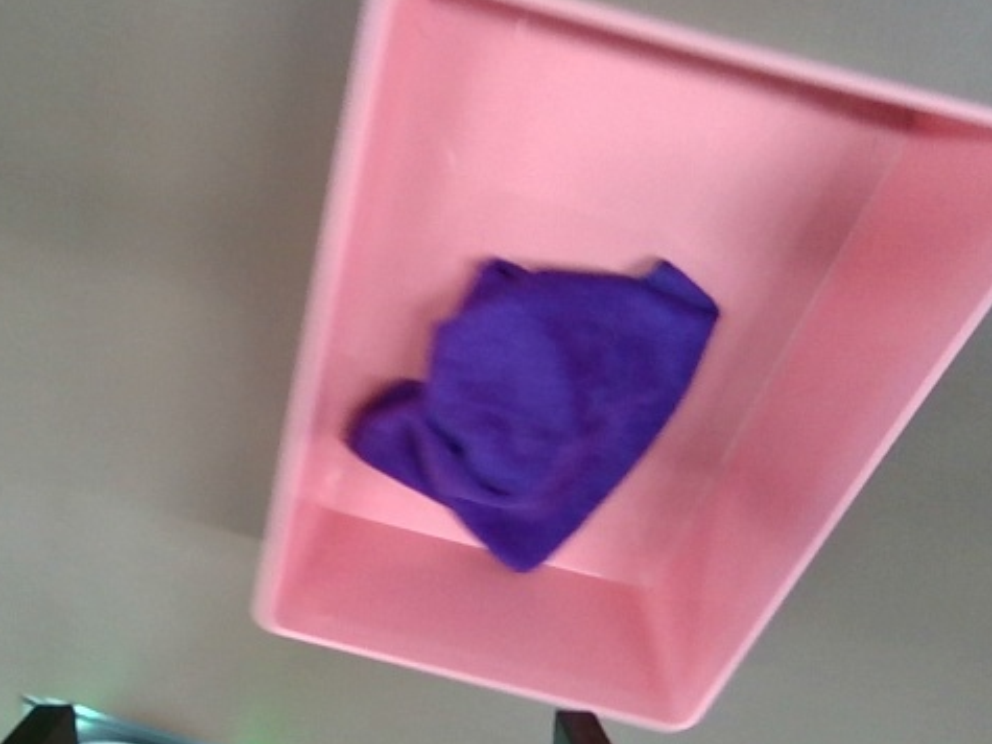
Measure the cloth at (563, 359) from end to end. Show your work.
True size ≈ 15.0 cm
Edges: (442, 502), (633, 278)
Size in pixels = √((633 − 442)² + (502 − 278)²) = 294 px
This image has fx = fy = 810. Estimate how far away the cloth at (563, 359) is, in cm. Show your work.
Depth = focal length × true size / size in pixels = 810 × 15.0 / 294 = 41.3 cm
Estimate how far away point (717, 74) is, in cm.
34.8
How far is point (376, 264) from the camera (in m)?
0.41
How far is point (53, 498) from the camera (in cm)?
53.0
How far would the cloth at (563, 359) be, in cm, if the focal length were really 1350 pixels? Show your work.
Depth = focal length × true size / size in pixels = 1350 × 15.0 / 294 = 68.9 cm
